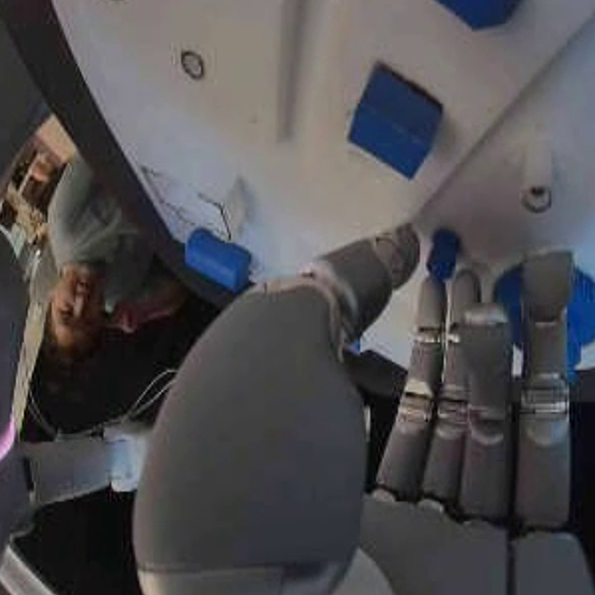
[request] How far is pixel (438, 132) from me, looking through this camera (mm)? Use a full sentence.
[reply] The camera sees pixel (438, 132) at a depth of 71 millimeters.
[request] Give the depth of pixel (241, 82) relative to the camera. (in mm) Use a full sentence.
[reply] The range from the camera to pixel (241, 82) is 95 millimeters.
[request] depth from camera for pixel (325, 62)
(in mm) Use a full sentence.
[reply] The camera depth at pixel (325, 62) is 77 millimeters.
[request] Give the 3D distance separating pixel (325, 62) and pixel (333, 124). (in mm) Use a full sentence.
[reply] The estimated distance from pixel (333, 124) to pixel (325, 62) is 20 millimeters.
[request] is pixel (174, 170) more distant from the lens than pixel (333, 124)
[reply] Yes
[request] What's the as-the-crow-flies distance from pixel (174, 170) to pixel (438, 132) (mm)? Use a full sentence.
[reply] From pixel (174, 170) to pixel (438, 132) it is 162 millimeters.
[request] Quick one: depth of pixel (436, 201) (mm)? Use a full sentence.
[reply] Along the camera's viewing axis, pixel (436, 201) is 98 millimeters out.
